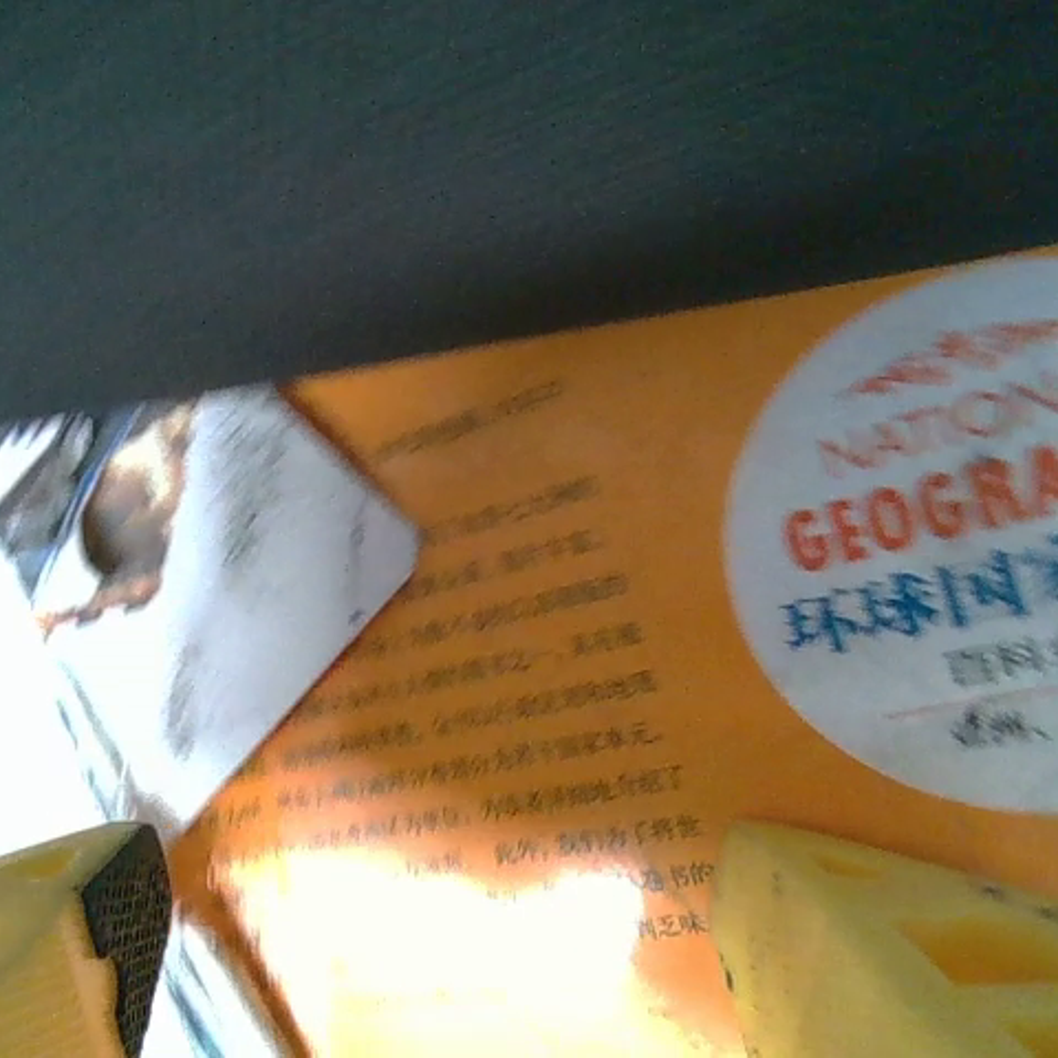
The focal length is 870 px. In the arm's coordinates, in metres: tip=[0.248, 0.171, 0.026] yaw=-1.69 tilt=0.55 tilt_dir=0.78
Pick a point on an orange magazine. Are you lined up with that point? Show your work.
Orange magazine: at (613, 618)
Spot straight below the gripper: (490, 815)
Offset right in the image ≈ 0.014 m
Offset up in the image ≈ 0.026 m
Image right, in the arm's axes = (cos(yaw), sin(yaw)) = (cos(-1.69), sin(-1.69)) = (-0.119, -0.993)
Image up, in the arm's axes = (-sin(yaw), cos(yaw)) = (0.993, -0.119)
Move = offset right × image right + offset up × image up = 0.014 × (-0.119, -0.993) + 0.026 × (0.993, -0.119) = (0.024, -0.017) m
Goal = tip + move = (0.248, 0.171) + (0.024, -0.017) = (0.272, 0.154) m
Length of the move = √(0.024² + (-0.017)²) = 0.029 m
Lined up (within 0.02 m)? 0.029 ≥ 0.02, so no
